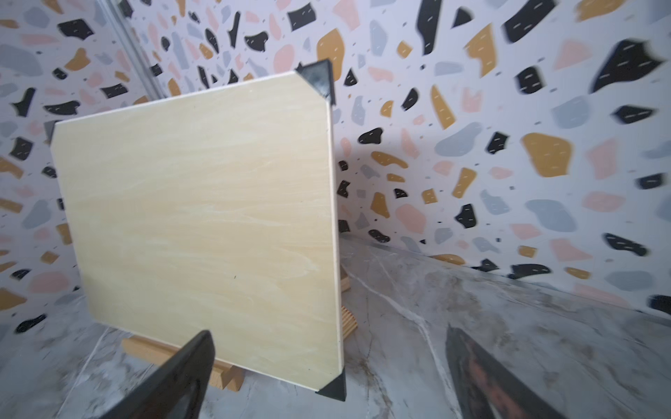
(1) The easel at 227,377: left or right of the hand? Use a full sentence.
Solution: Relative to the gripper, the easel at 227,377 is on the left.
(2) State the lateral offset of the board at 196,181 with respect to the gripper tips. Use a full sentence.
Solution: The side offset from the fingertips to the board at 196,181 works out to 14.8 centimeters left.
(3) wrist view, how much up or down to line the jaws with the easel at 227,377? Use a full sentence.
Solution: From the hand camera's perspective, the easel at 227,377 is offset from the gripper centerline by 21.4 centimeters down.
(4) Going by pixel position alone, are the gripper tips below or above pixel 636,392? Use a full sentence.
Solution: In the shot, the gripper tips are above pixel 636,392.
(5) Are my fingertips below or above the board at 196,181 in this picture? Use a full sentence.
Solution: In the picture, the fingertips are below the board at 196,181.
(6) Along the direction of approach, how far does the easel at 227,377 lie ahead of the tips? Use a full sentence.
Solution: Counting only the direction the gripper points, the easel at 227,377 is ahead of the jaw tips by 10.8 centimeters.
